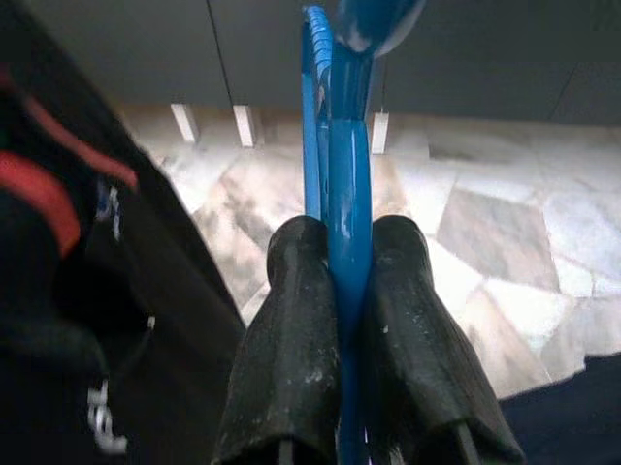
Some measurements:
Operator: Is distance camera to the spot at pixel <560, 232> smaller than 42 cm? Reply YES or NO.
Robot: NO
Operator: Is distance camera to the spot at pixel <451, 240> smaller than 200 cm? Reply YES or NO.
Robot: YES
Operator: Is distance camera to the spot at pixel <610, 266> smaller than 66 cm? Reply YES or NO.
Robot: NO
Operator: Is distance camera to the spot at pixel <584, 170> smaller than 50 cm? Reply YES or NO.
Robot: NO
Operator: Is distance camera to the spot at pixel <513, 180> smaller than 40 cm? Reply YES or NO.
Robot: NO
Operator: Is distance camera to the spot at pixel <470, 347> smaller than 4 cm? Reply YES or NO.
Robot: NO
